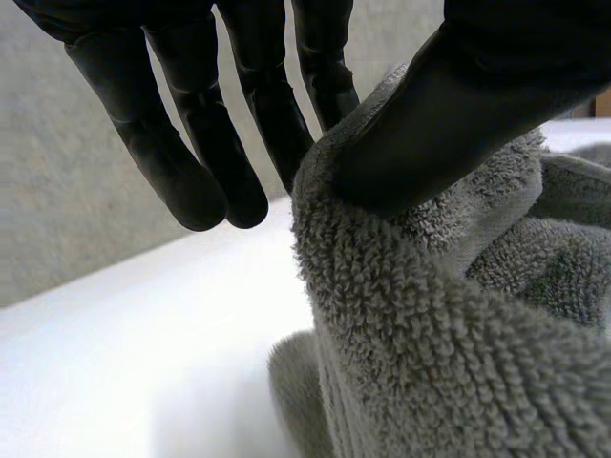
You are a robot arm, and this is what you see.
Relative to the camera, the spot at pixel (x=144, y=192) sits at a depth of 659 millimeters.
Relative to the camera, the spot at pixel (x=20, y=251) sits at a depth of 595 millimeters.
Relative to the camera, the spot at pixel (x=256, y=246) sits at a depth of 553 millimeters.
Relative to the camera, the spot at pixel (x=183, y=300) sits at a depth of 452 millimeters.
